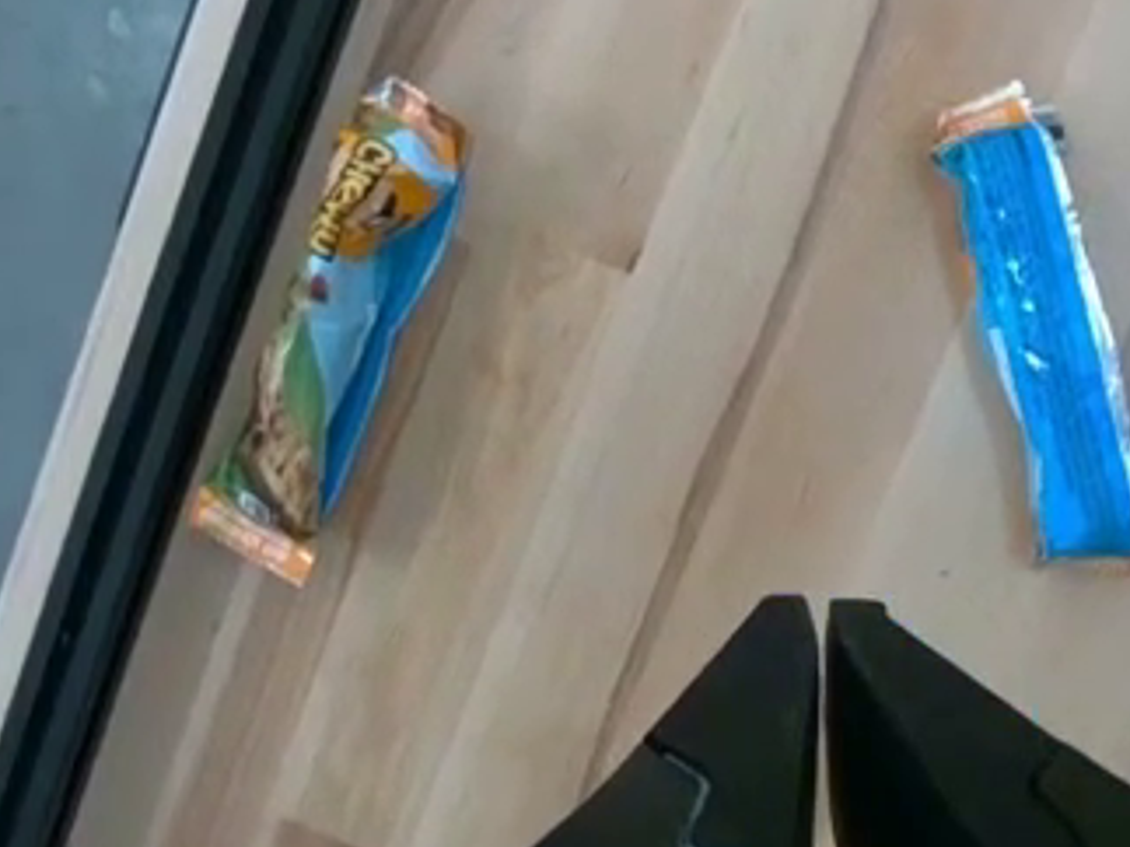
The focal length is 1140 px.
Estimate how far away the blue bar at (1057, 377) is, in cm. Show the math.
Physical size ≈ 12.3 cm
Endpoints: (980, 94), (1107, 557)
Apparent size = √((1107 - 980)² + (557 - 94)²) = 480 px
Distance = focal length × physical size / apparent size = 1140 × 12.3 / 480 = 29.2 cm
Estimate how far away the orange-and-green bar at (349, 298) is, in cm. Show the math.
Physical size ≈ 13.2 cm
Endpoints: (249, 557), (429, 97)
Apparent size = √((429 - 249)² + (557 - 97)²) = 494 px
Distance = focal length × physical size / apparent size = 1140 × 13.2 / 494 = 30.5 cm
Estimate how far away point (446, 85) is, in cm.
30.8
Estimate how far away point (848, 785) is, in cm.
8.9
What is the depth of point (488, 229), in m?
0.312
